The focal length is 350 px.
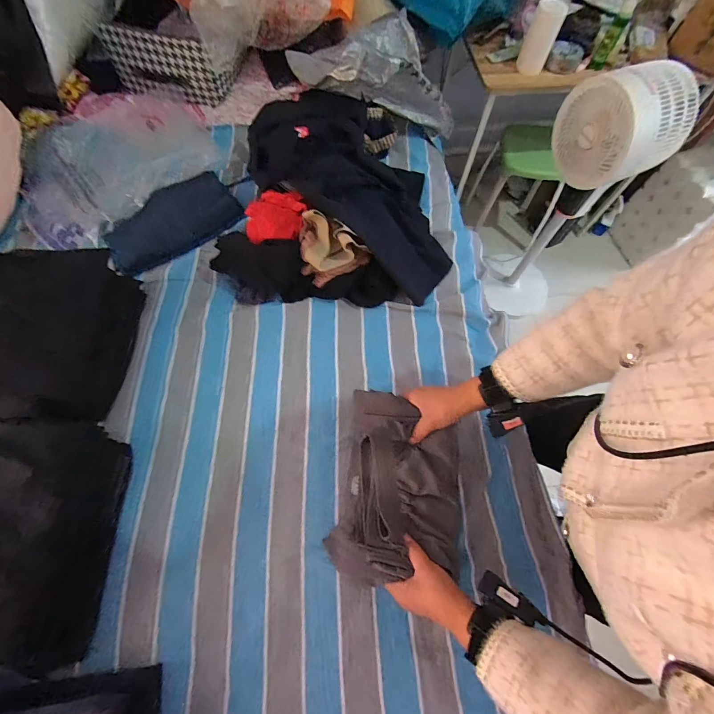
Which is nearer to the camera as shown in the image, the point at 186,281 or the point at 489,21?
the point at 186,281

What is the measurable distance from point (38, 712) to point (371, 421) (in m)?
0.552

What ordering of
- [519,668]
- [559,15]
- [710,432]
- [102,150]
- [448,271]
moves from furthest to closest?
1. [559,15]
2. [102,150]
3. [448,271]
4. [519,668]
5. [710,432]

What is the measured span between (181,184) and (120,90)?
1.449 ft

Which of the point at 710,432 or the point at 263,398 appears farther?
the point at 263,398

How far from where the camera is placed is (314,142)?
0.724 meters

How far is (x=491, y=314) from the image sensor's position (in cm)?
74.2

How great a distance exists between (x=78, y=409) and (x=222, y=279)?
0.344m

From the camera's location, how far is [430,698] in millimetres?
482

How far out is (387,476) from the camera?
540 mm

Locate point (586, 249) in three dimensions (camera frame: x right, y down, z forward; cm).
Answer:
(110.8, -51.6, 166.3)

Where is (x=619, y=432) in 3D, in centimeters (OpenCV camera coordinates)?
(21.9, 6.3, 28.8)

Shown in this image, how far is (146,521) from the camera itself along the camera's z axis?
1.825 ft

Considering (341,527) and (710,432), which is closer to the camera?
(710,432)

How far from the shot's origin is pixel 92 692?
0.453 metres

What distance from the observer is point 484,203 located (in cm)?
176.6

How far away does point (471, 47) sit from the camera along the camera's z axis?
1.079 metres

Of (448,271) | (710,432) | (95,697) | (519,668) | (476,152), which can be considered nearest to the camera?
(710,432)

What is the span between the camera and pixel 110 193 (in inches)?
30.12

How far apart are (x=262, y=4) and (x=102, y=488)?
1.076 m

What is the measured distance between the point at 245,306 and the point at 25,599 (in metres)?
0.529

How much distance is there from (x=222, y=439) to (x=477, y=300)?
573mm

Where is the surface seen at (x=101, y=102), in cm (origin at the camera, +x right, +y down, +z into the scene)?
(-68.4, -68.2, 92.3)
